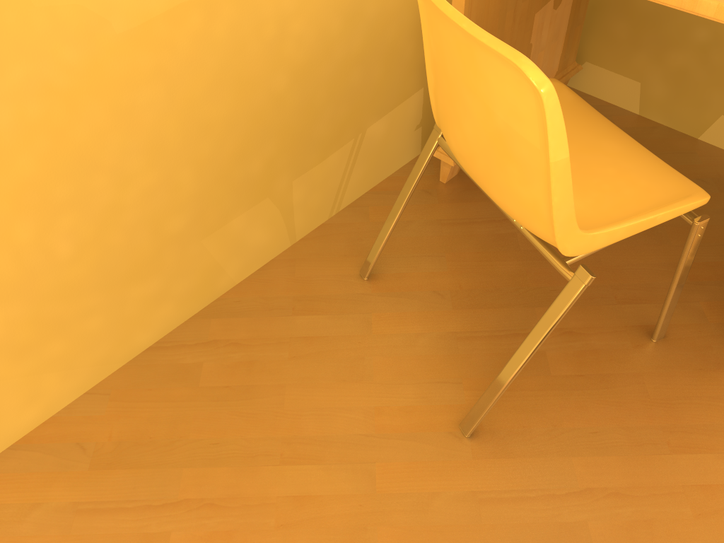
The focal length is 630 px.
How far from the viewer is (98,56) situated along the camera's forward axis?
3.46 feet

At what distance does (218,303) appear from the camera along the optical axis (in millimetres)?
1593

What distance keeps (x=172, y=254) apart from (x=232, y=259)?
7.4 inches

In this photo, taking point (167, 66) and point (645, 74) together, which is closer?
point (167, 66)

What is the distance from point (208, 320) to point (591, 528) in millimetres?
966

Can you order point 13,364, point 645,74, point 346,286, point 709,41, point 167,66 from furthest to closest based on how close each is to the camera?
point 645,74, point 709,41, point 346,286, point 13,364, point 167,66

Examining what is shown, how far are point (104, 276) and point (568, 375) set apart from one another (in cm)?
103

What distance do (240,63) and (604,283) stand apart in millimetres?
1018

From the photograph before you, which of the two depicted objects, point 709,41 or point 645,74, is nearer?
point 709,41

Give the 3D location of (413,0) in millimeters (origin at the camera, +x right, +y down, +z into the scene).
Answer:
(130, -678, 1568)

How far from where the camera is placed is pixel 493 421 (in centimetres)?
134

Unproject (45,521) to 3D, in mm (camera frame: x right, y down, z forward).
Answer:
(-626, 494, 1240)

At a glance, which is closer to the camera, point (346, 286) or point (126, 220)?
point (126, 220)

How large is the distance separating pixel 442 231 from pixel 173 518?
0.98 meters

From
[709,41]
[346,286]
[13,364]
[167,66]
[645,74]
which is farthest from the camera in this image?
[645,74]

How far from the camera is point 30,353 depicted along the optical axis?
1.27 metres

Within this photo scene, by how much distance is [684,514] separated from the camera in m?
1.19

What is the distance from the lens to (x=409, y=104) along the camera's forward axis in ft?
5.85

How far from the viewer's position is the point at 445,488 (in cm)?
125

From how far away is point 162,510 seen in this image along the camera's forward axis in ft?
4.08

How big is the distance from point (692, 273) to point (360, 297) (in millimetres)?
845

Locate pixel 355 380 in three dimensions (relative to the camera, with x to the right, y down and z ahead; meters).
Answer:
(-0.01, 0.25, 1.42)

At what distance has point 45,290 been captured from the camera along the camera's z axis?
122 cm
